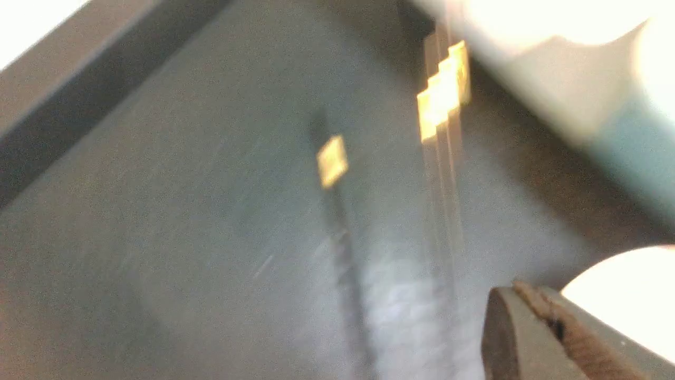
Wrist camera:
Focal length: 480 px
* **3D dist point (271,237) to point (602,168):** 19.9 centimeters.
* **depth of point (208,229):** 25.5 centimeters.
* **3D dist point (602,241) to point (640,233):** 2.5 centimeters.
